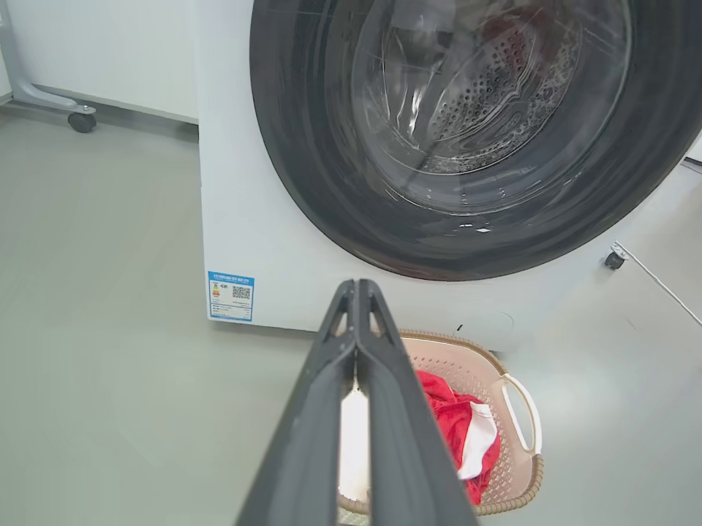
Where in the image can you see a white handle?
(521, 412)

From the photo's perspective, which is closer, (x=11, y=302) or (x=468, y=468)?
(x=468, y=468)

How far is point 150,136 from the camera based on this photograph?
43.67 inches

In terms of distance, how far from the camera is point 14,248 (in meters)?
0.647

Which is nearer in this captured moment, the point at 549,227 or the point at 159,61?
the point at 549,227

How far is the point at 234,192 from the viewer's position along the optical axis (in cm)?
45.4

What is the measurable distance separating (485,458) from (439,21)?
0.515m

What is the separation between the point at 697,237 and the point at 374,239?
2.272 m

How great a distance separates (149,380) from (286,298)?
24.0 centimetres

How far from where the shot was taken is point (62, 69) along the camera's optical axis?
1.004 m

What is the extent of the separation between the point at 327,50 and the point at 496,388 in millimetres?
487

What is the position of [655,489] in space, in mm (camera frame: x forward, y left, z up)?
(618, -579, -430)

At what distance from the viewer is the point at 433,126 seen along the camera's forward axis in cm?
44.4

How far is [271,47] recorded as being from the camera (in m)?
0.334

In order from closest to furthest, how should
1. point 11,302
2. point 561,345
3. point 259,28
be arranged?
point 259,28
point 11,302
point 561,345

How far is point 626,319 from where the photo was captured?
1035 millimetres

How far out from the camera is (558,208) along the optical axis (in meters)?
0.466

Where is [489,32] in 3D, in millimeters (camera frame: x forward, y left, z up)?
(380, -148, 246)
